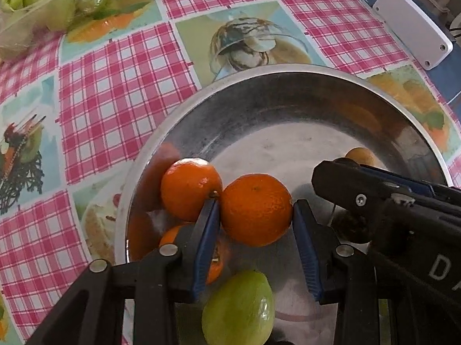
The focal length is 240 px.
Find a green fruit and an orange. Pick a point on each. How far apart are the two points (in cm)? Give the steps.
Green fruit: at (237, 317), depth ≈ 9.8 cm
Orange: at (256, 207), depth ≈ 11.3 cm
Difference in the image plane ≈ 5.8 cm
Depth difference = 11.3 − 9.8 = 1.5 cm
Total distance = √(difference in the image plane² + depth difference²) = √(5.8² + 1.5²) = 6.0 cm
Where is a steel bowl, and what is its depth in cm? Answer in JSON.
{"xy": [280, 119], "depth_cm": 17.7}
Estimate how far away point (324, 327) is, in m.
0.125
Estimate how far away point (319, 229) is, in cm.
8.9
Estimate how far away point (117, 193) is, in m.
0.144
